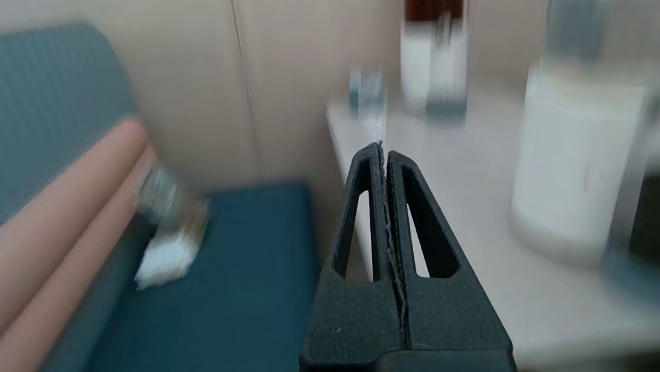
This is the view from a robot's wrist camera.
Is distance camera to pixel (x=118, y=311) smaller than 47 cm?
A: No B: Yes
A
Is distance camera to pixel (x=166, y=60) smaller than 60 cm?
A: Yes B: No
B
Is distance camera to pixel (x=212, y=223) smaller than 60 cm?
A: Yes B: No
B
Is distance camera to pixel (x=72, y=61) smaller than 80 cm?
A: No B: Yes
A
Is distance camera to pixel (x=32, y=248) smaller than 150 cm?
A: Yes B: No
A
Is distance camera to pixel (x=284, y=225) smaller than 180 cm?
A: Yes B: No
A
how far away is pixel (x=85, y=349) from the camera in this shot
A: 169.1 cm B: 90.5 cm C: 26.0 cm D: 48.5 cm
B
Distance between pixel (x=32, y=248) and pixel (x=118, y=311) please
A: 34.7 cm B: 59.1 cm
A
